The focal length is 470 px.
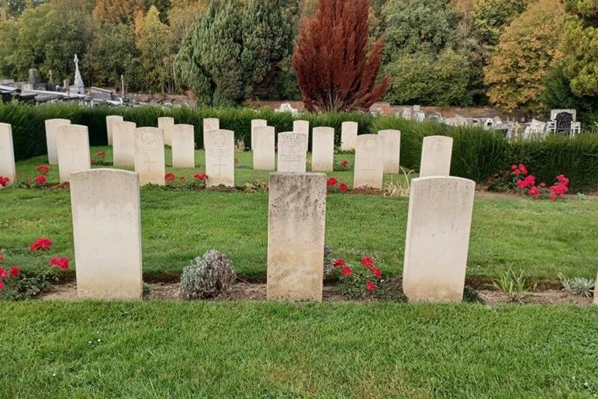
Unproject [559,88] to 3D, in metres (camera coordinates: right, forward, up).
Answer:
(12.54, 22.79, 5.39)

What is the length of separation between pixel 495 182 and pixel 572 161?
6.17ft

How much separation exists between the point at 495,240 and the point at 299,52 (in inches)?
729

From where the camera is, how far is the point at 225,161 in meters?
10.3

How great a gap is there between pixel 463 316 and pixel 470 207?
38.7 inches

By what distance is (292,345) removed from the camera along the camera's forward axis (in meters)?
3.60

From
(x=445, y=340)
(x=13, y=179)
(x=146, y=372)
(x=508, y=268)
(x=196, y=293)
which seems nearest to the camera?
(x=146, y=372)

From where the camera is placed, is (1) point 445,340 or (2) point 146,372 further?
(1) point 445,340

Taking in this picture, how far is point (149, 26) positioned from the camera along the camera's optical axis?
4023cm

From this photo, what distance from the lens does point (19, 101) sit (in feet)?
60.9

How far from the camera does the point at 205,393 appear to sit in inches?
118

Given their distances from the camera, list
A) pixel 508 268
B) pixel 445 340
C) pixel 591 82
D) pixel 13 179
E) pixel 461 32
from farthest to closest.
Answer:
pixel 461 32
pixel 591 82
pixel 13 179
pixel 508 268
pixel 445 340

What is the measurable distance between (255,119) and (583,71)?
47.3 ft

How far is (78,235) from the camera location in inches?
167

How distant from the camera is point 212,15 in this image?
29921mm

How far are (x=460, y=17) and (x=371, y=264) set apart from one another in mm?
36385

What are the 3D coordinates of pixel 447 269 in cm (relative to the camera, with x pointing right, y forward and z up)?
(142, 456, -67)

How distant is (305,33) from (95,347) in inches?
870

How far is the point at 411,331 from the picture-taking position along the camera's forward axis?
12.8ft

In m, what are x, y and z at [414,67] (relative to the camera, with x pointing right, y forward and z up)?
(8.35, 33.70, 9.54)

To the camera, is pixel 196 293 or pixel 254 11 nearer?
pixel 196 293

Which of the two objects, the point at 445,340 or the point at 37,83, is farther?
the point at 37,83

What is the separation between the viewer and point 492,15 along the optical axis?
34211mm
